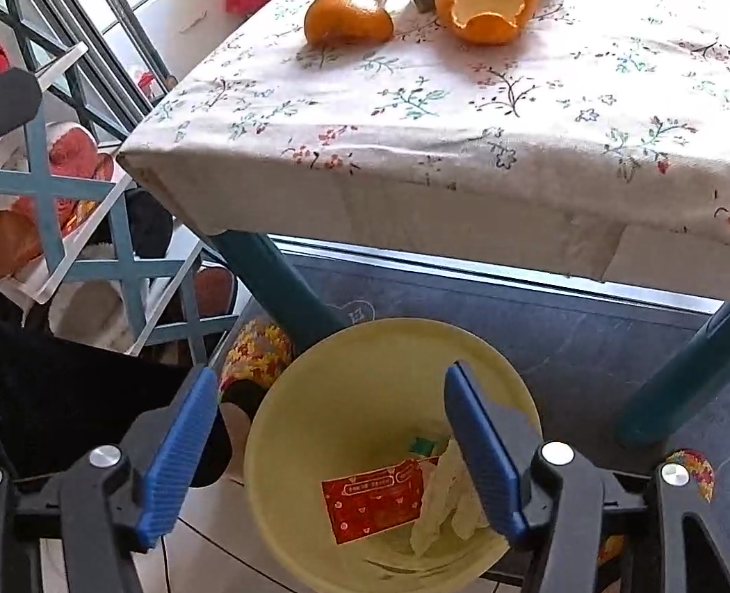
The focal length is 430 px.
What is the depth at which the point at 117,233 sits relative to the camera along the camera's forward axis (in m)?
0.454

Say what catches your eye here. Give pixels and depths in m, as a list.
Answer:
- yellow bin [290, 495]: 0.338 m

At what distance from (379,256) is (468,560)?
1.709ft

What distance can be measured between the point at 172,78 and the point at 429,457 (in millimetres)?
857

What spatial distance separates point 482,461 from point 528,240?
129mm

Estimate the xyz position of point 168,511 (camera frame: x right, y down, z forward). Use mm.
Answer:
(-38, 44, 72)

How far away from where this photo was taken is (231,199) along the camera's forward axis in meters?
0.269

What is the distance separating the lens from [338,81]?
23.3 cm

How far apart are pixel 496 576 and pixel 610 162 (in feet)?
1.533

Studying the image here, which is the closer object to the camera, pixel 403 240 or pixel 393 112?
pixel 393 112

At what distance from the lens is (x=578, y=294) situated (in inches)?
22.38

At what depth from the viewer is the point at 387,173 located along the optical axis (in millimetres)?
182

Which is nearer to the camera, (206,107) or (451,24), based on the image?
(451,24)

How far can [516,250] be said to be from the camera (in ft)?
0.654

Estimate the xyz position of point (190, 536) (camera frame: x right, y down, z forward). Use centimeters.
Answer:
(-24.5, 35.8, 51.9)

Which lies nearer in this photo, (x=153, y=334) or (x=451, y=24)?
(x=451, y=24)

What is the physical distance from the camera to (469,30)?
19.9 centimetres

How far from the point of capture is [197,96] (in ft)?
0.925
